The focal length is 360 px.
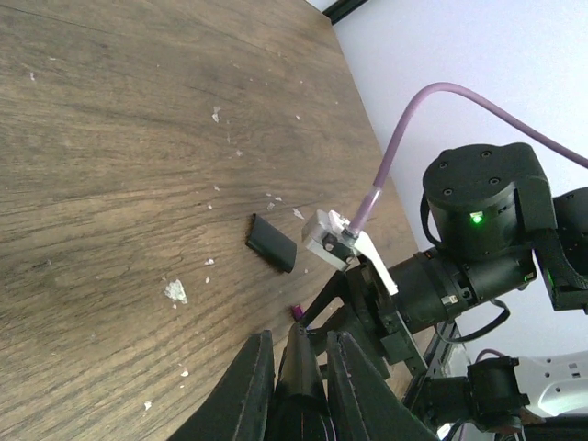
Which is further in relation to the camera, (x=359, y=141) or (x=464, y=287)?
(x=359, y=141)

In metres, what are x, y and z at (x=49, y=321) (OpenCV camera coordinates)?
(-0.140, 0.055, 0.200)

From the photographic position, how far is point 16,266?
0.196 metres

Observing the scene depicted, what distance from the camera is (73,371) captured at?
0.661ft

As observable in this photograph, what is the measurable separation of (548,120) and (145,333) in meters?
0.769

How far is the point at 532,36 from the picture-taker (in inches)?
26.28

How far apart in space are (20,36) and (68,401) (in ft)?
0.770

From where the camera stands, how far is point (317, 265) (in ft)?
1.441

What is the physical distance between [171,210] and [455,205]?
0.212 m

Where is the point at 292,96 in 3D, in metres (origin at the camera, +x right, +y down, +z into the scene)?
(-0.008, -0.188, 0.535)

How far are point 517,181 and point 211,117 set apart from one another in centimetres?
28.3

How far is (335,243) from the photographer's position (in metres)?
0.259

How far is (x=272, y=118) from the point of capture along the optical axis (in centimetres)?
46.7

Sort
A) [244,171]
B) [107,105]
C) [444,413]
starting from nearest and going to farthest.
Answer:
[107,105]
[244,171]
[444,413]

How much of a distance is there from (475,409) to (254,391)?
1.756 feet

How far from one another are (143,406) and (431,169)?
0.247 metres

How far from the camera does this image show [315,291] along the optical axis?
41.8 cm

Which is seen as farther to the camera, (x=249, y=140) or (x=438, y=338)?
(x=438, y=338)

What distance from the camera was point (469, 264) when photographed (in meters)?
0.270

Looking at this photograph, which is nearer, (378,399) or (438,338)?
(378,399)

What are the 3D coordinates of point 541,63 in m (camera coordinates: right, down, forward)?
(0.457, -0.299, 0.666)

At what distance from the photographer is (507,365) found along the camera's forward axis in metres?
0.486

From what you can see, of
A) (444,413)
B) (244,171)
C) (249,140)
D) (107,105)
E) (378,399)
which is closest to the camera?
(378,399)
